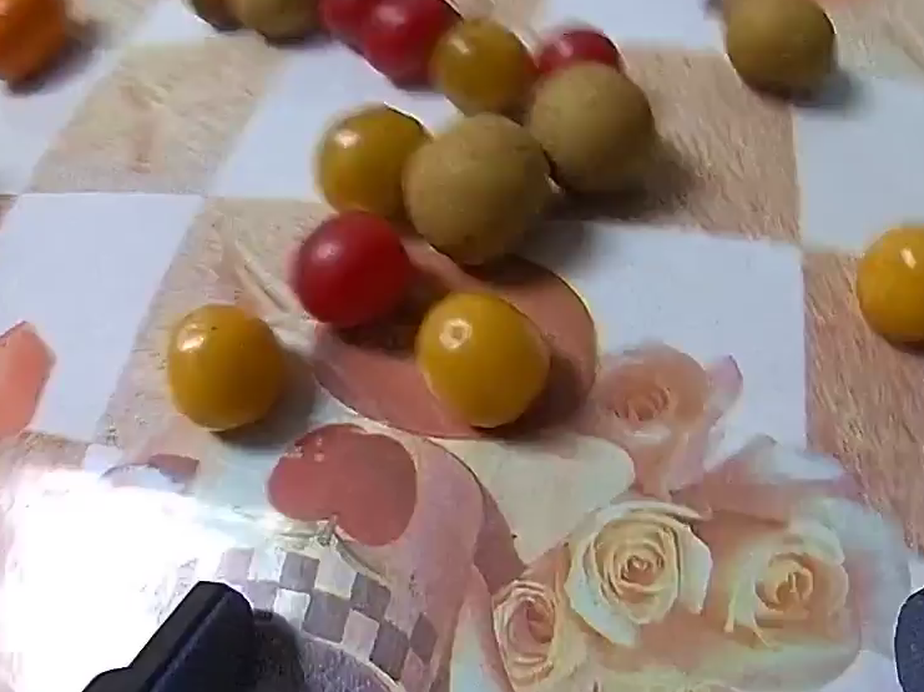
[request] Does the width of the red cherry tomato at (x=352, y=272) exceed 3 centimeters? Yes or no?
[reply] No.
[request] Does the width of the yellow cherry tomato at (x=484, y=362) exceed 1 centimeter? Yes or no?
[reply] Yes.
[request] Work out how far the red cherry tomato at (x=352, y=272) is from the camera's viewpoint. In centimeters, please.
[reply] It's 12.1 centimeters away.
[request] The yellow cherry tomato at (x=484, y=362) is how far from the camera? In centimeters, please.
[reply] Roughly 11.2 centimeters from the viewpoint.
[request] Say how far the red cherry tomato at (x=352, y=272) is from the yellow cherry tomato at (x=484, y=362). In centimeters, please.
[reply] I'd say 2.9 centimeters.
